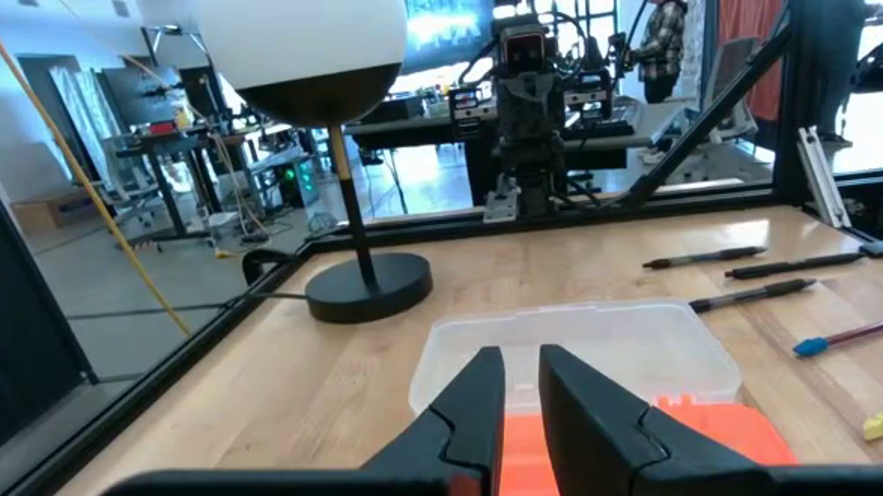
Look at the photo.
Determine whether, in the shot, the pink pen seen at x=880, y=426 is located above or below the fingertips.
Below.
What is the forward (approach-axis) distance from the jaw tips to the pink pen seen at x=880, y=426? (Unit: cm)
Around 14.8 centimeters.
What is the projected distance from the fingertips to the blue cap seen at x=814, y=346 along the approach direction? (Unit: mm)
Around 234 millimeters.
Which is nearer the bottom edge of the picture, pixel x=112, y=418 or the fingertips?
Pixel x=112, y=418.
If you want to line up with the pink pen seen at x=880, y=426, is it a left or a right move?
Right.
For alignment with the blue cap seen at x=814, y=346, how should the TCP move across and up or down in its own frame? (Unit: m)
0.252 meters right and 0.122 meters down.
